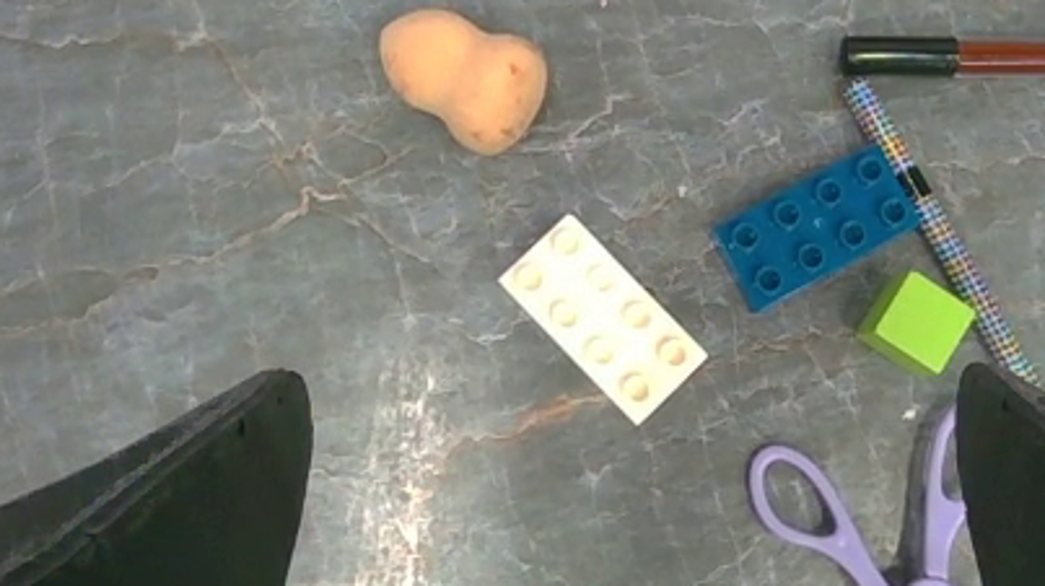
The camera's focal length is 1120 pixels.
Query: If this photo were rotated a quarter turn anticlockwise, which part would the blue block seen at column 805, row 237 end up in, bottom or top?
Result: top
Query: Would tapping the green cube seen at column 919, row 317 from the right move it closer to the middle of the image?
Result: yes
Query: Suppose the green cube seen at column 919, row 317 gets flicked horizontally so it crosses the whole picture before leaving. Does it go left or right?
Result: left
